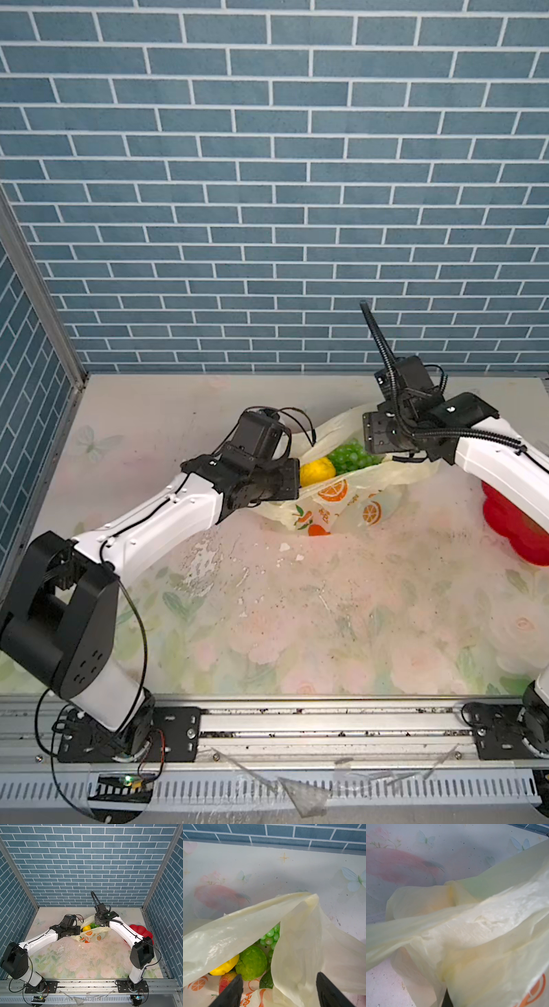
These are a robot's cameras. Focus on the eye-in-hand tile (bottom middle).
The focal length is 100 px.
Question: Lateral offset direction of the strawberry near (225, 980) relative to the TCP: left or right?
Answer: left

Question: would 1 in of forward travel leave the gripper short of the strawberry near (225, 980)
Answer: yep

